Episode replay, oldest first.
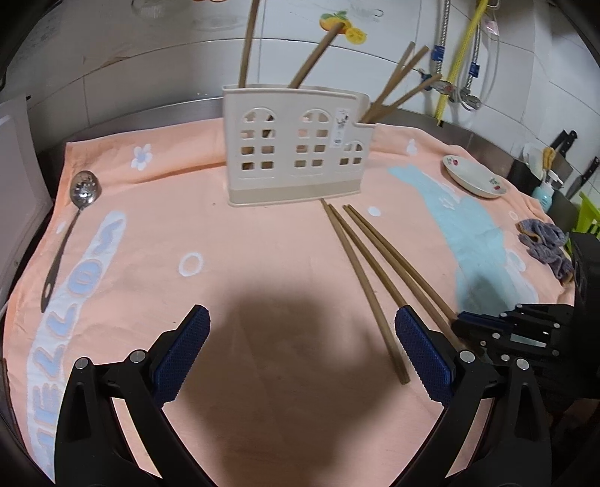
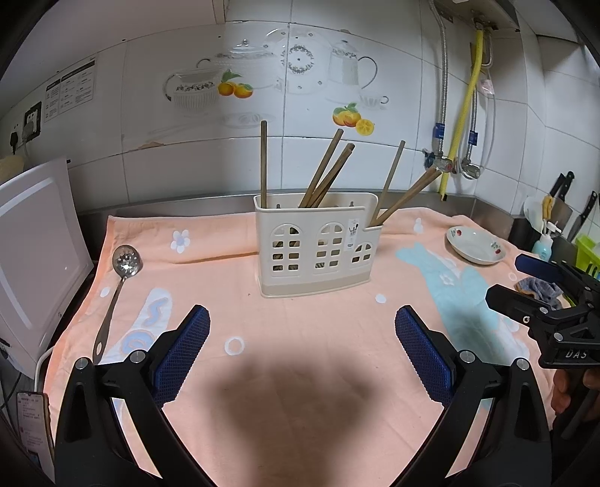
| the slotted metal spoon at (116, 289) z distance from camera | 0.311 m |
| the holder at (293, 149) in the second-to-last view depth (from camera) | 0.248 m |
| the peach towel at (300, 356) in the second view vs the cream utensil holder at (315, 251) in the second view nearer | the peach towel |
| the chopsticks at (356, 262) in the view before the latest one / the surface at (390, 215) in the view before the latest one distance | 0.115 m |
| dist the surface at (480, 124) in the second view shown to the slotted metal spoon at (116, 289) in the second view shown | 1.030 m |
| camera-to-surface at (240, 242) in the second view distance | 0.433 m |
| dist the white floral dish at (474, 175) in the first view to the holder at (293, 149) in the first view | 0.516 m |
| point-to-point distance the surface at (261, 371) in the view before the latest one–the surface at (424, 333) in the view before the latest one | 0.112 m |
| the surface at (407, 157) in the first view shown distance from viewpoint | 0.480 m |
